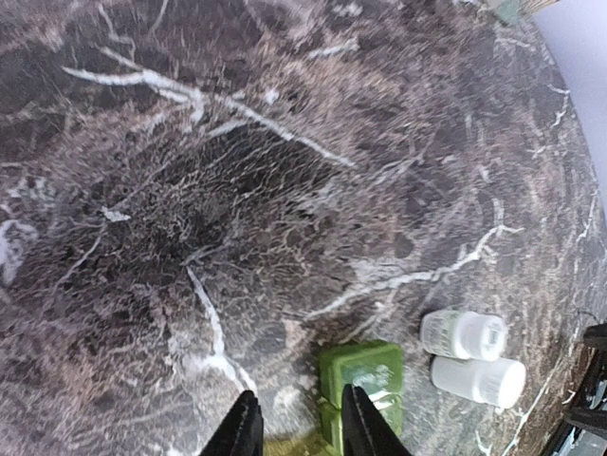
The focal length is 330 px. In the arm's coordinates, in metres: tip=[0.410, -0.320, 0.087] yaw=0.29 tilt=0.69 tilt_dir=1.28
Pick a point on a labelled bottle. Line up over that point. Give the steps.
Labelled bottle: pixel (460, 334)
Where the gripper would land: (249, 357)
Gap right in the picture ≈ 0.111 m
Gap up in the picture ≈ 0.004 m
Picture right, in the arm's axes = (cos(yaw), sin(yaw)) = (cos(0.29), sin(0.29)) = (0.958, 0.286)
Picture up, in the arm's axes = (-sin(yaw), cos(yaw)) = (-0.286, 0.958)
Move = gap right × picture right + gap up × picture up = 0.111 × (0.958, 0.286) + 0.004 × (-0.286, 0.958) = (0.105, 0.036) m
Target = tip + move = (0.410, -0.320) + (0.105, 0.036) = (0.515, -0.284) m
Length of the move = √(0.105² + 0.036²) = 0.111 m
Lined up before moving (within 0.02 m)? 0.111 ≥ 0.02, so no
